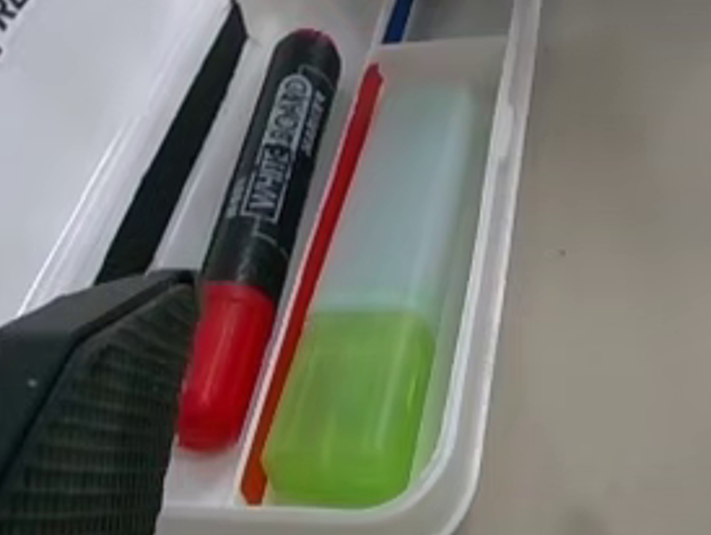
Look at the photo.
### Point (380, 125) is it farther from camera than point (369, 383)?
Yes

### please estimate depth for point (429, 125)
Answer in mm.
Roughly 253 millimetres from the viewpoint.

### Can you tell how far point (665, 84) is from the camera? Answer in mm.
It's roughly 255 millimetres from the lens.

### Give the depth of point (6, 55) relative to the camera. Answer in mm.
It's about 244 millimetres away.

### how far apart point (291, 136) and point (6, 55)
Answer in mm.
Around 67 millimetres, point to point.

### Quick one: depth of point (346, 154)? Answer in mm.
253 millimetres.

